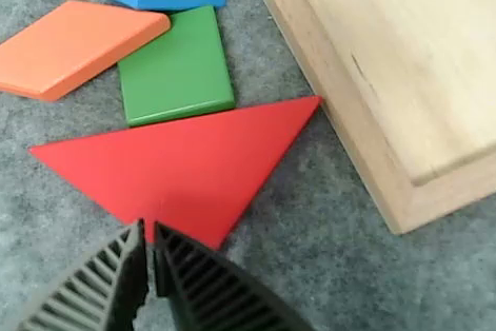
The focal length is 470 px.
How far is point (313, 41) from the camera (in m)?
0.158
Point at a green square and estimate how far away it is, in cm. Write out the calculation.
Position in the image: (173, 79)
Edges: (120, 77), (223, 56)
Size in pixels = sqrt((223 - 120)^2 + (77 - 56)^2) = 105 px
Actual size ≈ 3.6 cm
Depth = focal length * actual size / size in pixels = 470 * 3.6 / 105 = 16.1 cm
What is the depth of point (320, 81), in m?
0.154
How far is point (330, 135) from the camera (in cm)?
15.8
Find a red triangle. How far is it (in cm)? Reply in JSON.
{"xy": [190, 174], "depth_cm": 14.7}
